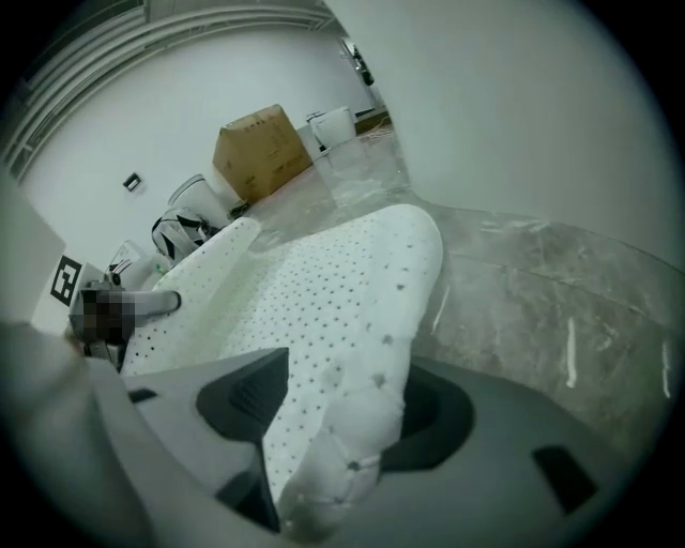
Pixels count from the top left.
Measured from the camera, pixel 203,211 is 924 mm away.
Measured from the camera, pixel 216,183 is 1442 mm away.
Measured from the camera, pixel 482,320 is 95 mm away.
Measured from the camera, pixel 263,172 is 1091 mm away.
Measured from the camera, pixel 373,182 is 365 mm away.
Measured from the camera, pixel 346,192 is 396 mm away.
